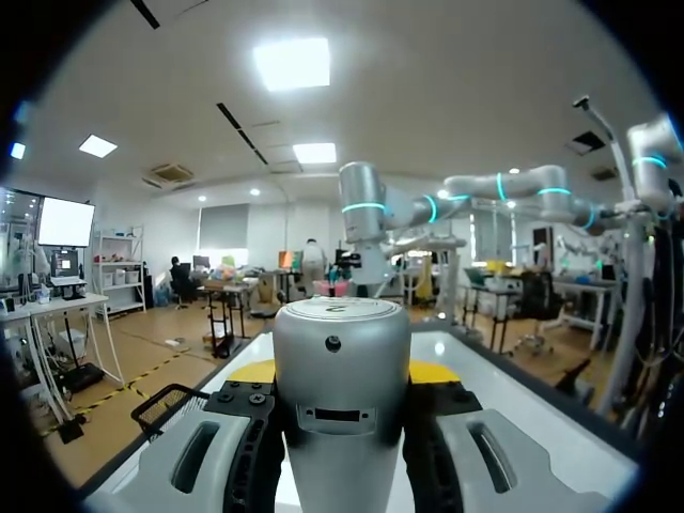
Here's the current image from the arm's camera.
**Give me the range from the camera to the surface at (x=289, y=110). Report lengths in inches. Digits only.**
79.3

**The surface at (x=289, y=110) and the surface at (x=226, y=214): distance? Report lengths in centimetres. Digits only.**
353.3

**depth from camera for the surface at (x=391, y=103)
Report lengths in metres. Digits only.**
1.922

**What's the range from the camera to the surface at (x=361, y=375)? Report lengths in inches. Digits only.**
2.6

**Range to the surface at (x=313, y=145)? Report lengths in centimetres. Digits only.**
288.3

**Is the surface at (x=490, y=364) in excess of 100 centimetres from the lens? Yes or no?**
no

